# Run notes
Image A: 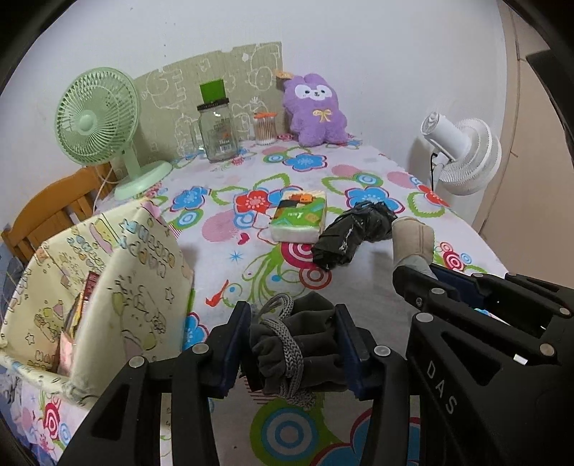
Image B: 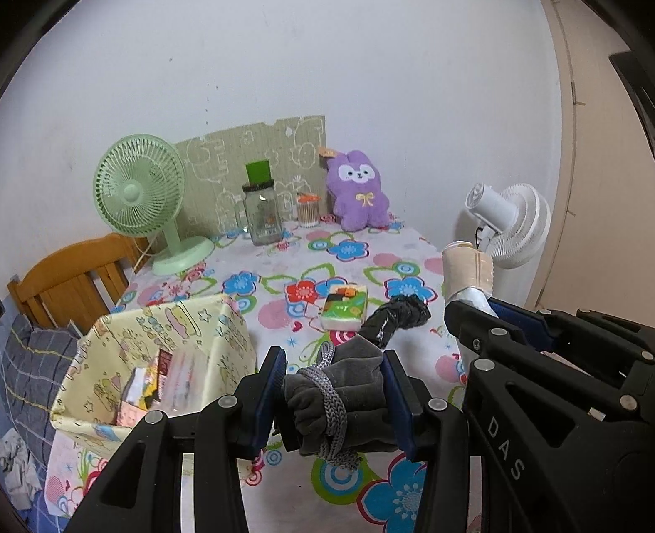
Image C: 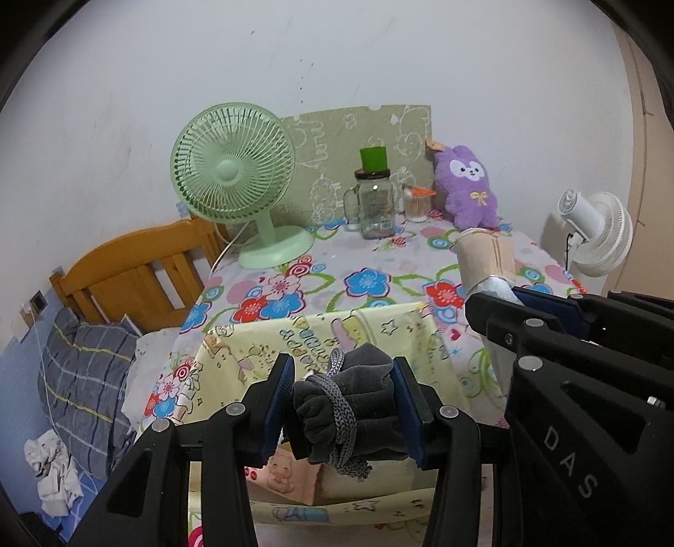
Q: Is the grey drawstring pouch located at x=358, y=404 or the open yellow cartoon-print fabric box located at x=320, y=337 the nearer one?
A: The grey drawstring pouch
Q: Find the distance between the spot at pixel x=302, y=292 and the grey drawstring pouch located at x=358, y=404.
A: 0.32 m
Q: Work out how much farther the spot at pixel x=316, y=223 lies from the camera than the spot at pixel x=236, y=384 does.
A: 0.41 m
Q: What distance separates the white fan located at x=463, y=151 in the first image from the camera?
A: 0.46 m
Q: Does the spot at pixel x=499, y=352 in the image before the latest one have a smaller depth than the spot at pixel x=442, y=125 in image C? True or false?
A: True
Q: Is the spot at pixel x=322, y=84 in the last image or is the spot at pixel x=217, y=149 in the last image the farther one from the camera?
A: The spot at pixel x=322, y=84 in the last image
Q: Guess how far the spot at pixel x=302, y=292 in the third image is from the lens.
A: 0.41 m
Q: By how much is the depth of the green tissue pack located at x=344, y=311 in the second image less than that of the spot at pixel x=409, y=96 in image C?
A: 0.15 m
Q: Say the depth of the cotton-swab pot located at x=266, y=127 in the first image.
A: 0.46 m
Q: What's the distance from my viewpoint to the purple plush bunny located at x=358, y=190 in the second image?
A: 0.57 m
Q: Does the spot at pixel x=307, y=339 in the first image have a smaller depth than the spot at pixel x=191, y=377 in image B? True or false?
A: True
